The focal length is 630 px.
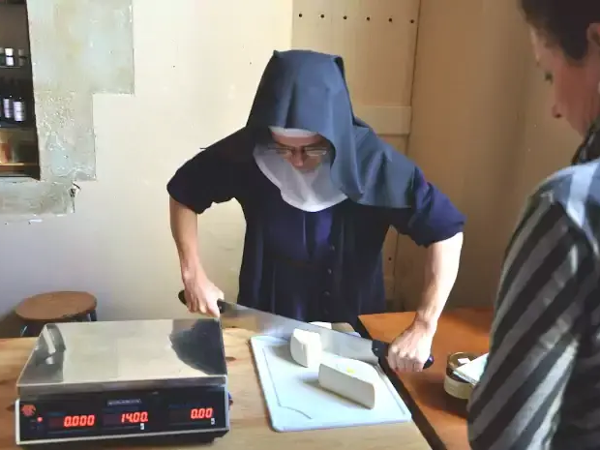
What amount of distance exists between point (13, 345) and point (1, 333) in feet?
4.37

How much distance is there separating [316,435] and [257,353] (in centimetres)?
25

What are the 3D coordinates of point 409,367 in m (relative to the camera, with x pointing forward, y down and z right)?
(1.06, 0.24, 0.19)

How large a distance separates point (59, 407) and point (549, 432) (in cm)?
59

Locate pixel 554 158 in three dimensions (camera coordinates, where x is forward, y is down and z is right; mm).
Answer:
(1728, -183, 696)

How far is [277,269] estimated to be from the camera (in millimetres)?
1351

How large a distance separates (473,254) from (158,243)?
3.67ft

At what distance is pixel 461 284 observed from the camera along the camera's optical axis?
2.09 meters

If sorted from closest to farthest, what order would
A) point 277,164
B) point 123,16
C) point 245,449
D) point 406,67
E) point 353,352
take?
point 245,449 < point 353,352 < point 277,164 < point 123,16 < point 406,67

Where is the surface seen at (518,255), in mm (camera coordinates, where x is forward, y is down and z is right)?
(480, 23, 166)

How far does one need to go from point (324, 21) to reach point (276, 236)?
53.5 inches

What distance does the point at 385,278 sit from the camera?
2721 mm

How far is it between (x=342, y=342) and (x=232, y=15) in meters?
1.46

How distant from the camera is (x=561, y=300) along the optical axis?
1.51ft

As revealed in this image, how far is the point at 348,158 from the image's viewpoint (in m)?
1.18

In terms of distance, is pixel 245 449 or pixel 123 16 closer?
pixel 245 449

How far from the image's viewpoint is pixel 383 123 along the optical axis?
254cm

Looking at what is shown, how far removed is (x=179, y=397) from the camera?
820mm

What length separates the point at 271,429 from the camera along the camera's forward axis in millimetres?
875

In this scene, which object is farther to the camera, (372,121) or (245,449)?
(372,121)

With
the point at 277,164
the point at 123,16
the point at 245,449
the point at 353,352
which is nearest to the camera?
the point at 245,449

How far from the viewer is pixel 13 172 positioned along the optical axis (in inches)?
88.4

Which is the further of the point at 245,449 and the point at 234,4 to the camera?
the point at 234,4
